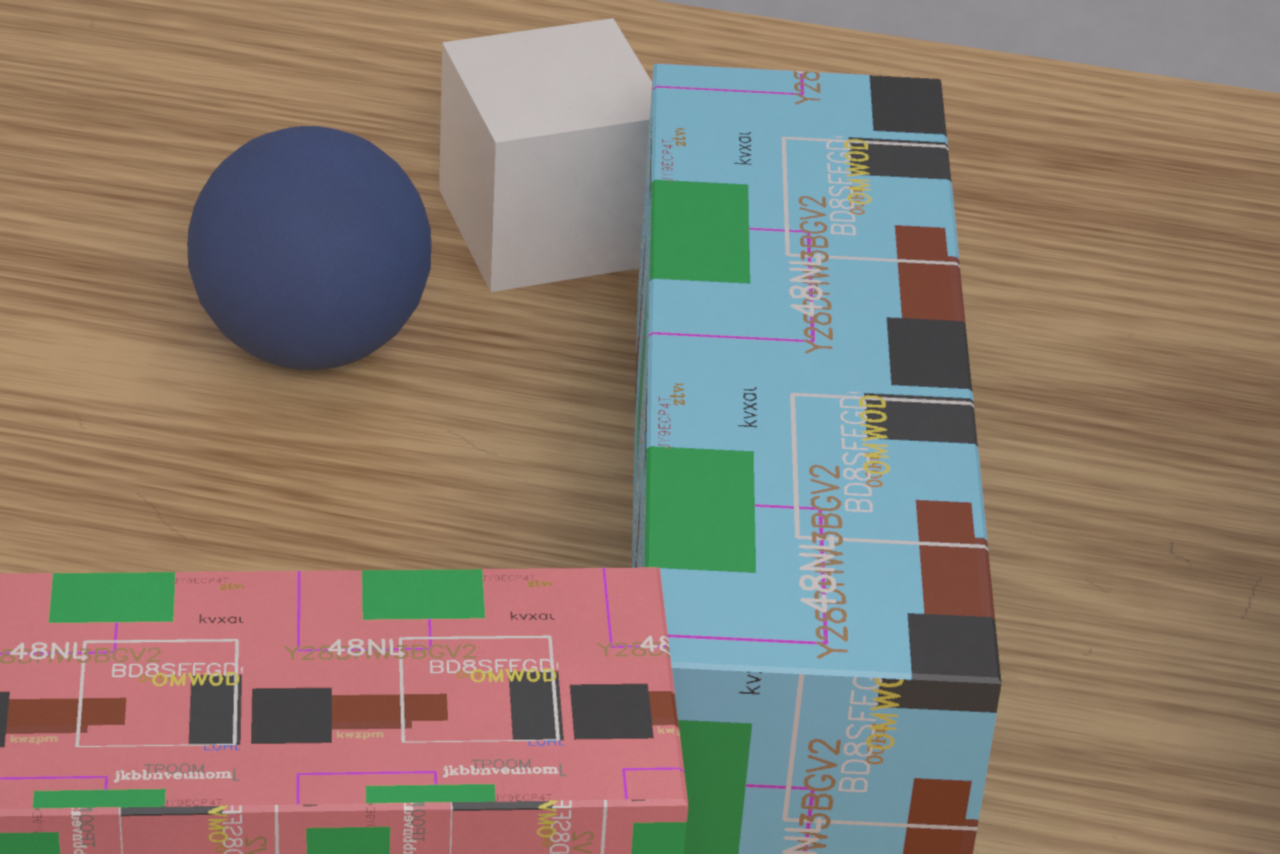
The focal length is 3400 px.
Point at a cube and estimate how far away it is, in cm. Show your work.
Position in the image: (546, 151)
Opposite edges: (530, 30), (565, 279)
Apparent size = sqrt((565 - 530)^2 + (279 - 30)^2) = 251 px
Physical size ≈ 6.2 cm
Distance from the camera = focal length * physical size / apparent size = 3400 * 6.2 / 251 = 84.0 cm
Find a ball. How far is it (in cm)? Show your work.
Position in the image: (309, 247)
Opposite edges: (187, 247), (430, 247)
Apparent size = 430 - 187 = 243 px
Physical size ≈ 5.5 cm
Distance from the camera = focal length * physical size / apparent size = 3400 * 5.5 / 243 = 77.0 cm
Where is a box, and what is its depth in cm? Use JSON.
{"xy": [813, 463], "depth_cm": 67.8}
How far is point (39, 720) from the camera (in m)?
0.561
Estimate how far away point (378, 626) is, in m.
0.582
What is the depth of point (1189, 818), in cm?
70.3
